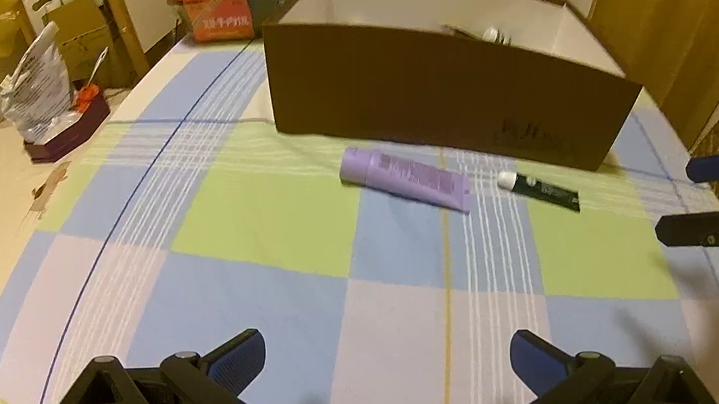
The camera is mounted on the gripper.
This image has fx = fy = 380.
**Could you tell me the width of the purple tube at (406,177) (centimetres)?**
3.1 centimetres

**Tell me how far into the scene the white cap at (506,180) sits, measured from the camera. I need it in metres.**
0.319 metres

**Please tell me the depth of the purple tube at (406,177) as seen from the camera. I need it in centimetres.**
30.0 centimetres

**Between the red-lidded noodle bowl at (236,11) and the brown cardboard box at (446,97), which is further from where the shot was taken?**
the red-lidded noodle bowl

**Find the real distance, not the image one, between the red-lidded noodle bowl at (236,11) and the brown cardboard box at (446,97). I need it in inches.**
13.9 inches

